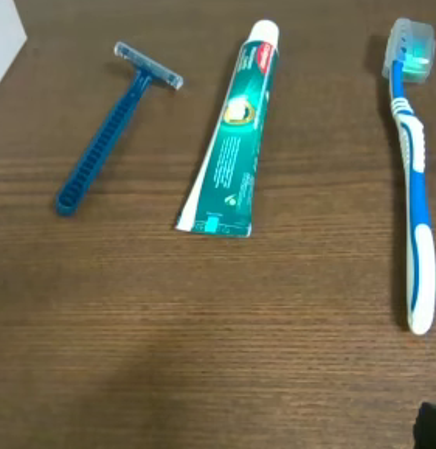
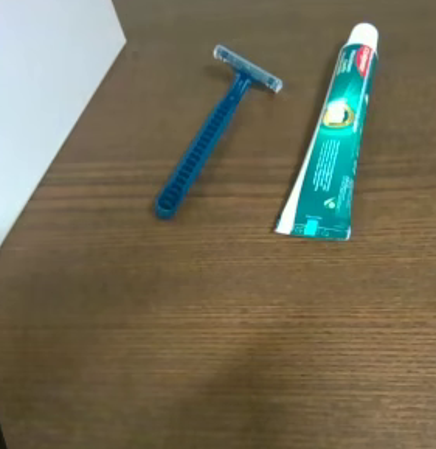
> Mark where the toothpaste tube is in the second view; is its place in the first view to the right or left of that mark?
left
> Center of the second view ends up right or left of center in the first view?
left
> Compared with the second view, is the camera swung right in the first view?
yes
